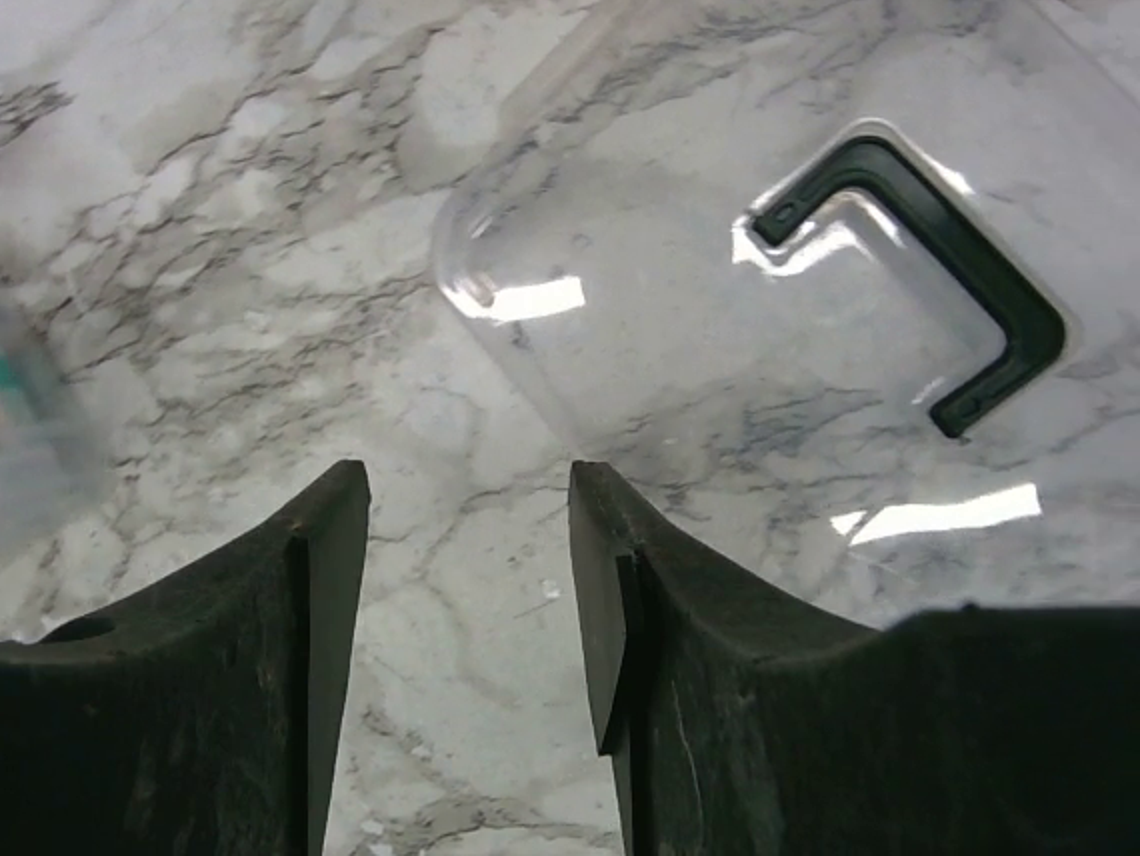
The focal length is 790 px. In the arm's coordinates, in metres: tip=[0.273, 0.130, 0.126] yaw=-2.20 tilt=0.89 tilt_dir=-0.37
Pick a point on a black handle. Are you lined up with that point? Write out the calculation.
Black handle: pixel (867, 165)
Going straight down, the gripper lands at: (582, 426)
Error right in the image: about 0.082 m
Error up in the image: about 0.073 m
Image right, in the arm's axes = (cos(yaw), sin(yaw)) = (cos(-2.20), sin(-2.20)) = (-0.589, -0.808)
Image up, in the arm's axes = (-sin(yaw), cos(yaw)) = (0.808, -0.589)
Move = error right * image right + error up * image up = 0.082 * (-0.589, -0.808) + 0.073 * (0.808, -0.589) = (0.011, -0.109) m
New position = tip + move = (0.273, 0.130) + (0.011, -0.109) = (0.284, 0.021) m
Length of the move = sqrt(0.011^2 + (-0.109)^2) = 0.110 m
Lined up (within 0.02 m)? 0.110 >= 0.02, so no
